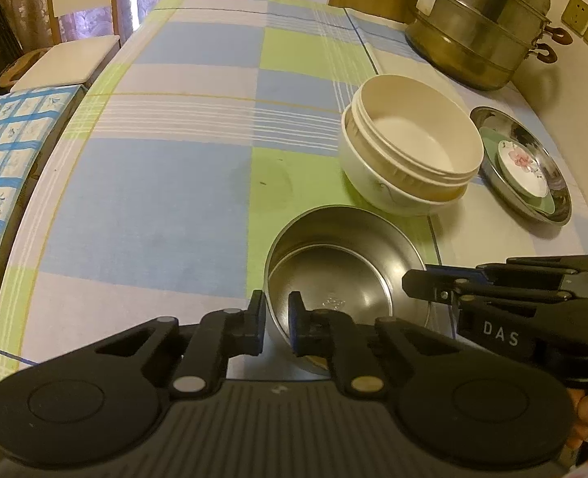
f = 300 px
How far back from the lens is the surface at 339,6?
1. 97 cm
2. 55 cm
2

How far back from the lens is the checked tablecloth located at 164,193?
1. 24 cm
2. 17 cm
1

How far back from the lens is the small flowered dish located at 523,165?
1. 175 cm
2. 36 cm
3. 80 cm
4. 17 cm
2

